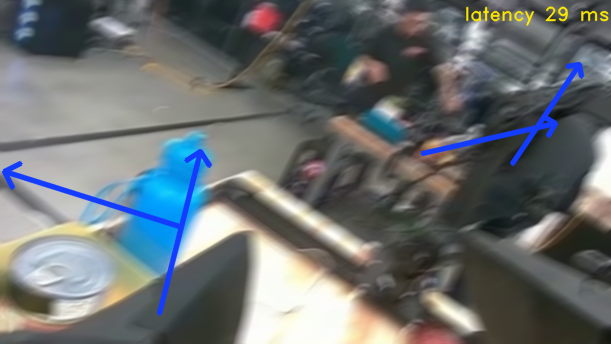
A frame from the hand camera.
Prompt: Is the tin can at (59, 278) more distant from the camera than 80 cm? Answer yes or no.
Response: no

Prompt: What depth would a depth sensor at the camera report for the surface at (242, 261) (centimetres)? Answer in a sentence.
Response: The picture puts the surface at (242, 261) at a depth of 9.3 cm.

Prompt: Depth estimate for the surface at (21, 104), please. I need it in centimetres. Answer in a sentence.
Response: From the look of it, the surface at (21, 104) is 243.8 cm from the camera.

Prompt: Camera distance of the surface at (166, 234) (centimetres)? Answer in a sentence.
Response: The surface at (166, 234) has a depth from the camera of 49.1 cm.

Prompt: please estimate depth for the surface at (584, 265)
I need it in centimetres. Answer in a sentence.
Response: In camera coordinates, the surface at (584, 265) has a depth of 50.9 cm.

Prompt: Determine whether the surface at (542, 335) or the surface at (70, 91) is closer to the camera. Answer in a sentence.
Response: Between the surface at (542, 335) and the surface at (70, 91), the one closer to the camera is the surface at (542, 335).

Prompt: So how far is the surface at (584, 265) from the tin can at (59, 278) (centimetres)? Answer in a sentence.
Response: The vector from the surface at (584, 265) to the tin can at (59, 278) has a length of 60.4 cm.

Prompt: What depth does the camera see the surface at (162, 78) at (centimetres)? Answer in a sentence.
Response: Looking through the camera, the surface at (162, 78) is about 404.6 cm away.

